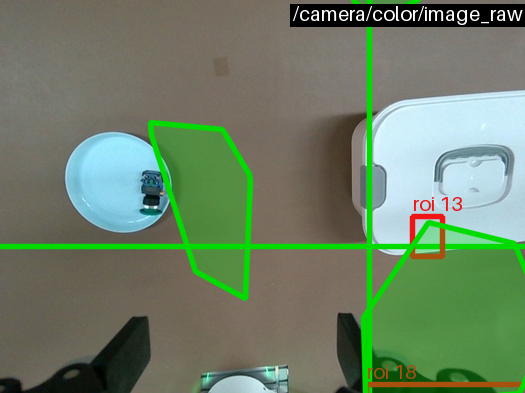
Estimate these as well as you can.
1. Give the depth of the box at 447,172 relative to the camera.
47 centimeters
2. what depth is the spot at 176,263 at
64 centimeters
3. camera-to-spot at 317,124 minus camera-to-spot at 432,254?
-9 centimeters
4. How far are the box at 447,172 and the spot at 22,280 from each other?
79 centimeters
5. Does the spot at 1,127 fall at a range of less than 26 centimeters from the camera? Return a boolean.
false
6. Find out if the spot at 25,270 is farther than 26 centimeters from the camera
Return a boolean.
true
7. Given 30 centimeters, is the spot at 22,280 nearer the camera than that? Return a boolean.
false
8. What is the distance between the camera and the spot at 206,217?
62 centimeters
